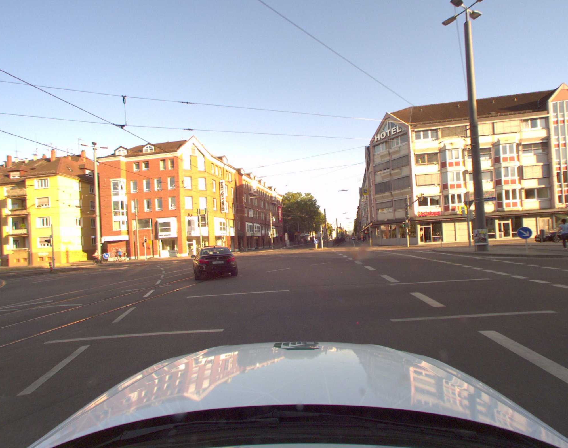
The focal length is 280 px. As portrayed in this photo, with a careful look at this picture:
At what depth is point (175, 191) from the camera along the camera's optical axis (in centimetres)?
4551

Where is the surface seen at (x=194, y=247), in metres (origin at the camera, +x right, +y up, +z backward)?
(-15.63, -4.10, -48.42)

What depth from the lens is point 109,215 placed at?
1810 inches

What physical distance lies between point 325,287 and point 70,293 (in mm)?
10036

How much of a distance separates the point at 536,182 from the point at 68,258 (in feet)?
236

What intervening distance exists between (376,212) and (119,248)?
42.4 meters

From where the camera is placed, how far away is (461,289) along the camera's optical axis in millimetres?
7013

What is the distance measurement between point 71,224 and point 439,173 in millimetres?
59819

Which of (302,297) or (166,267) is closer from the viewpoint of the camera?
(302,297)

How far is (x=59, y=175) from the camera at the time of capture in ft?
156

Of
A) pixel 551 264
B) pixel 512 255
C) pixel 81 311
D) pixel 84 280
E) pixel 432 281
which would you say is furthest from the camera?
pixel 84 280

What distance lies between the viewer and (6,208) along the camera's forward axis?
52.2 metres

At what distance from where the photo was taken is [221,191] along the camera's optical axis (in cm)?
5099

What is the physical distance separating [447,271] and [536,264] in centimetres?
373

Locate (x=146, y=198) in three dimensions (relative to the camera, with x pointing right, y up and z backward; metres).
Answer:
(-22.46, 4.07, -46.07)

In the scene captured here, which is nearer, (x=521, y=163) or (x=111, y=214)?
(x=521, y=163)

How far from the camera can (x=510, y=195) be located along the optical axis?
127ft

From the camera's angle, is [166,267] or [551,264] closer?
[551,264]

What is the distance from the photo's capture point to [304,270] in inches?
523

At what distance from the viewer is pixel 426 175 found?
3778 cm

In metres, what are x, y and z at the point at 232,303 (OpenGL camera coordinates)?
(-1.35, -2.07, -7.19)

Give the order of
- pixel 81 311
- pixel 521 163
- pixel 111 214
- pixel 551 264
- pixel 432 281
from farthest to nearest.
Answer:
pixel 111 214
pixel 521 163
pixel 551 264
pixel 432 281
pixel 81 311

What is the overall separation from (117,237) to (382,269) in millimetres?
46268
